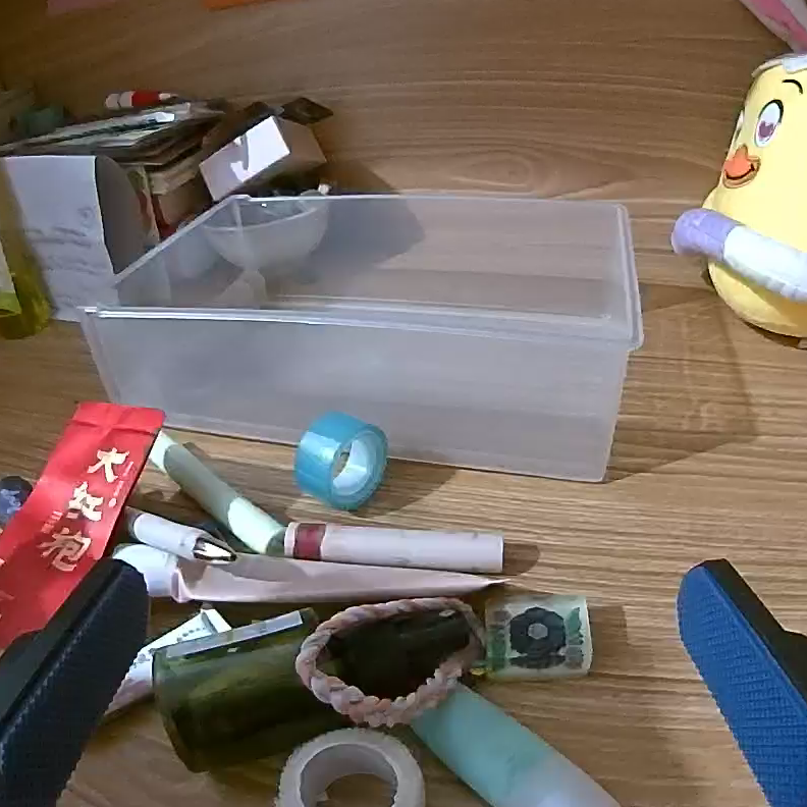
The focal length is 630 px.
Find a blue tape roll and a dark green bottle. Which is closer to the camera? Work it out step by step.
Blue tape roll: at (340, 461), depth ~ 25.8 cm
Dark green bottle: at (260, 692), depth ~ 15.6 cm
Depths: 15.6 < 25.8
Closer: dark green bottle
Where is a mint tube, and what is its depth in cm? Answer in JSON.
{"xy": [515, 764], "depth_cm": 15.2}
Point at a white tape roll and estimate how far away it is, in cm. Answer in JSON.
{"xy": [352, 796], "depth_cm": 16.0}
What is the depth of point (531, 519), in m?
0.252
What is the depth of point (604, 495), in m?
0.257
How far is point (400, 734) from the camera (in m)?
0.176
